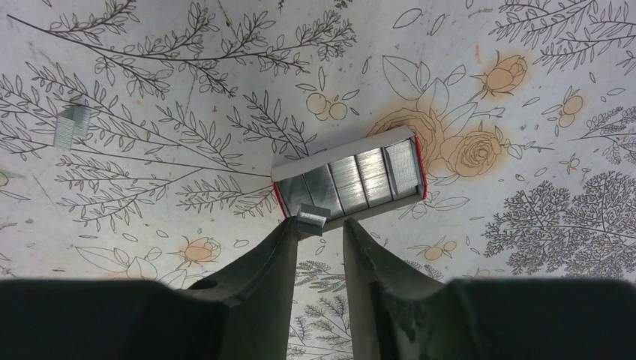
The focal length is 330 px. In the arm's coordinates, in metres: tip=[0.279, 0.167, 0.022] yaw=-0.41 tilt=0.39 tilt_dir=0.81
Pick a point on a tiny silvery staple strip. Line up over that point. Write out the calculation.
Tiny silvery staple strip: at (311, 217)
Where the gripper would land: (319, 222)
Offset right in the image ≈ -0.003 m
Offset up in the image ≈ 0.003 m
Image right, in the arm's axes = (cos(yaw), sin(yaw)) = (cos(-0.41), sin(-0.41)) = (0.917, -0.399)
Image up, in the arm's axes = (-sin(yaw), cos(yaw)) = (0.399, 0.917)
Move = offset right × image right + offset up × image up = -0.003 × (0.917, -0.399) + 0.003 × (0.399, 0.917) = (-0.002, 0.004) m
New position = tip + move = (0.279, 0.167) + (-0.002, 0.004) = (0.277, 0.171) m
Distance to move = √((-0.002)² + 0.004²) = 0.004 m
Already lined up (within 0.02 m)? 0.004 < 0.02, so yes
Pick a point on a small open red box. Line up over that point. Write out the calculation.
Small open red box: at (349, 180)
Where the gripper would land: (319, 222)
Offset right in the image ≈ 0.016 m
Offset up in the image ≈ 0.014 m
Image right, in the arm's axes = (cos(yaw), sin(yaw)) = (cos(-0.41), sin(-0.41)) = (0.917, -0.399)
Image up, in the arm's axes = (-sin(yaw), cos(yaw)) = (0.399, 0.917)
Move = offset right × image right + offset up × image up = 0.016 × (0.917, -0.399) + 0.014 × (0.399, 0.917) = (0.020, 0.006) m
New position = tip + move = (0.279, 0.167) + (0.020, 0.006) = (0.299, 0.173) m
Distance to move = √(0.020² + 0.006²) = 0.021 m
Already lined up (within 0.02 m)? 0.021 ≥ 0.02, so no
